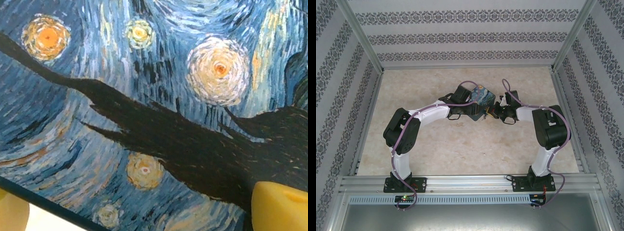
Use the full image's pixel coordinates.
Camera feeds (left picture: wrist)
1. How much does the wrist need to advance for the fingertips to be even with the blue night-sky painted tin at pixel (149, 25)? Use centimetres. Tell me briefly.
Estimated 1.6 cm.
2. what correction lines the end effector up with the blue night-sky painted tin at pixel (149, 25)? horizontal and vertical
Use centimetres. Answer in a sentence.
Adjust 0.3 cm to the right and 5.3 cm up.
